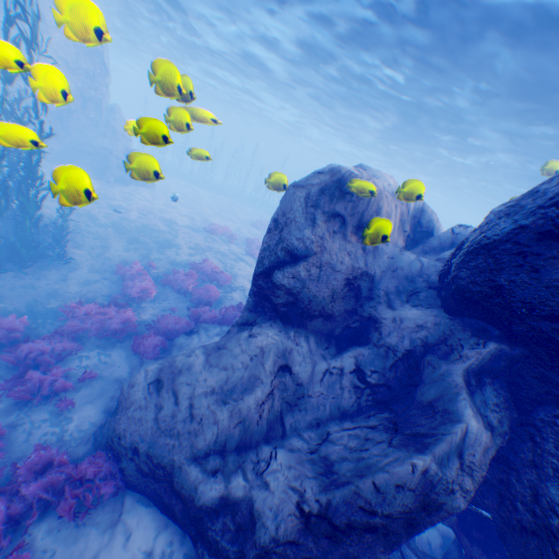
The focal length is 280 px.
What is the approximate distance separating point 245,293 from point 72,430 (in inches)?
321

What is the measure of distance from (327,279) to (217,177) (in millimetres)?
63741

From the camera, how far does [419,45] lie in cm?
1198

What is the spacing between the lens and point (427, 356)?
5348 millimetres

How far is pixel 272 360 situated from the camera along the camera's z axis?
19.1ft

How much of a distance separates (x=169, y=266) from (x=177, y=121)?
10.4m

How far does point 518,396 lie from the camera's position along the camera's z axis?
184 inches

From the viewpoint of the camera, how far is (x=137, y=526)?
536 cm

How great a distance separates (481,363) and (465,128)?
1967 cm

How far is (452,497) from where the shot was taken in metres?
3.92

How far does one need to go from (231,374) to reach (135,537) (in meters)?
3.36

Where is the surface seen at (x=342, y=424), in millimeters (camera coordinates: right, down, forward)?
(1243, 2856, 5488)

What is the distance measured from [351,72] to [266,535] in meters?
21.2

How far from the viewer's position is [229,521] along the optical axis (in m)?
4.79

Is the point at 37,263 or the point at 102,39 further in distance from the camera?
the point at 37,263

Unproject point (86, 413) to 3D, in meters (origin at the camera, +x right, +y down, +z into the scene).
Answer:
(-5.19, 3.61, 7.53)

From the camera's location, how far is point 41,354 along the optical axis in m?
8.45

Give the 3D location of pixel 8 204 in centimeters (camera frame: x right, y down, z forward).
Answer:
(-949, -261, 978)

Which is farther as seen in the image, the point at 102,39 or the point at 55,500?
the point at 55,500

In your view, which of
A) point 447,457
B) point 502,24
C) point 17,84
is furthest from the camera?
point 17,84

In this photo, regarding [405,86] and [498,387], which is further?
[405,86]

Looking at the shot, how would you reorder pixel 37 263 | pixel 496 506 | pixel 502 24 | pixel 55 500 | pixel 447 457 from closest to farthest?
pixel 447 457, pixel 496 506, pixel 55 500, pixel 502 24, pixel 37 263

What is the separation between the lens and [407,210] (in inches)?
292
